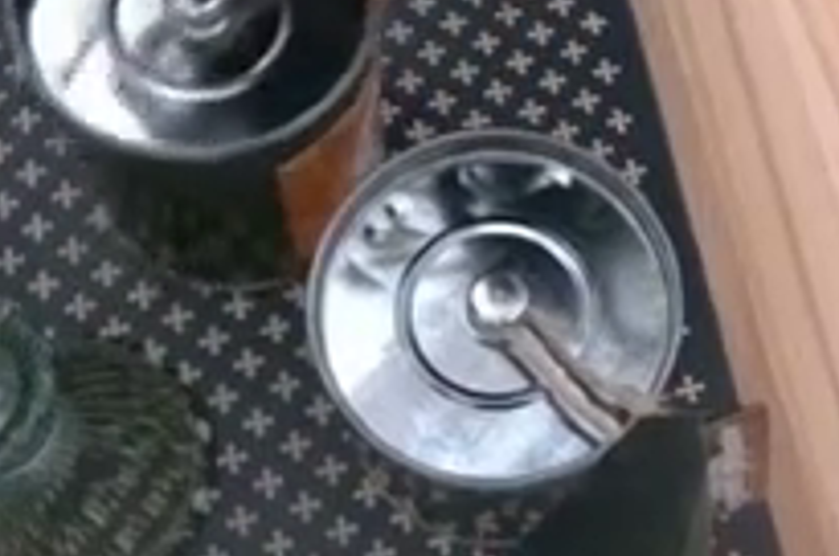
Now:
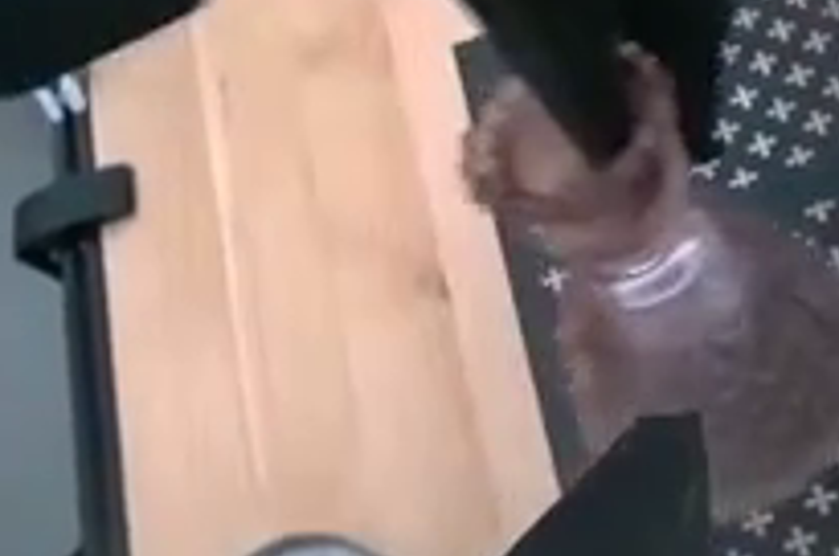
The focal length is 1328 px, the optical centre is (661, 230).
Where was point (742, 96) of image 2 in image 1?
out of view
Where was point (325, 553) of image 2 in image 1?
out of view
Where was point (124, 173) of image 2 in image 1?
out of view
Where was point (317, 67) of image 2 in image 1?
out of view
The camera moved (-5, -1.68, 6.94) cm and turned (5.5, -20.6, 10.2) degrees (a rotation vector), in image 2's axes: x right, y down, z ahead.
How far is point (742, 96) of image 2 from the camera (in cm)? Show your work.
Match in image 1: out of view, so can't triangulate
Depth: about 36.6 cm
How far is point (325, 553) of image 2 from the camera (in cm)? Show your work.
Match in image 1: out of view, so can't triangulate
Depth: about 39.7 cm
